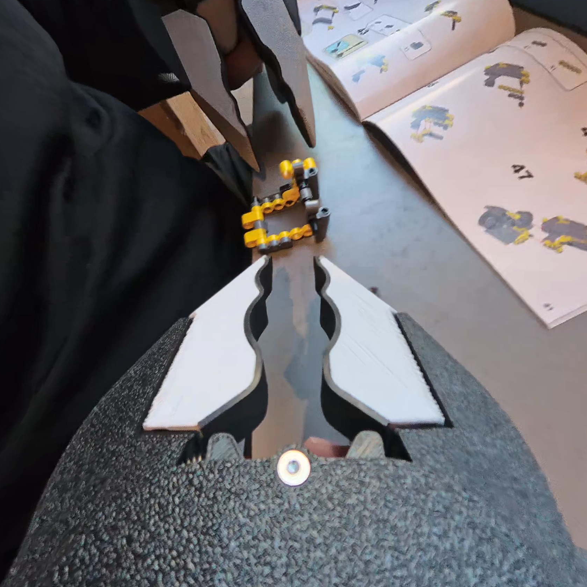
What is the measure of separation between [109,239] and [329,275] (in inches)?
5.15

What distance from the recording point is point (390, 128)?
188mm

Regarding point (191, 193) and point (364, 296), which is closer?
point (364, 296)

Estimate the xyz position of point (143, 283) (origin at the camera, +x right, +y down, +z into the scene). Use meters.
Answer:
(-0.090, -0.006, 0.169)

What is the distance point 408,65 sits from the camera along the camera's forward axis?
0.669 feet

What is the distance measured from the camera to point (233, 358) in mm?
79

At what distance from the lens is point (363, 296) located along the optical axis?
10.6 cm

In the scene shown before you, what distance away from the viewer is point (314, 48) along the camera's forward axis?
0.243 m

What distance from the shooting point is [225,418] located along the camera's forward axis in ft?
0.215

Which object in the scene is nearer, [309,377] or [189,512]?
[189,512]

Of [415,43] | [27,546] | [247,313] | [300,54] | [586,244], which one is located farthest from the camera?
[415,43]

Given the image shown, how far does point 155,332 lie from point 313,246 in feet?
0.368

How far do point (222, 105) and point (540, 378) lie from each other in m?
0.237

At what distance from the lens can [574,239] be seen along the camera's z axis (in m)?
0.151

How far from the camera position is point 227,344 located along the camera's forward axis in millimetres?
84

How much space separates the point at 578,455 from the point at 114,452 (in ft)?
0.582

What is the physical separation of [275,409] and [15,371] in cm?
12.9

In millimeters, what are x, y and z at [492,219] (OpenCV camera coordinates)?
(117, -44, 164)

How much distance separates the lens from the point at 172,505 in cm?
4.7

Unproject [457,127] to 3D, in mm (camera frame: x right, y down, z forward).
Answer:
(106, -107, 178)

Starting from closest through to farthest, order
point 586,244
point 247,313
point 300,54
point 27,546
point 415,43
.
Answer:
point 27,546 → point 247,313 → point 586,244 → point 300,54 → point 415,43

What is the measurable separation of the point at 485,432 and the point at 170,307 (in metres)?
0.166
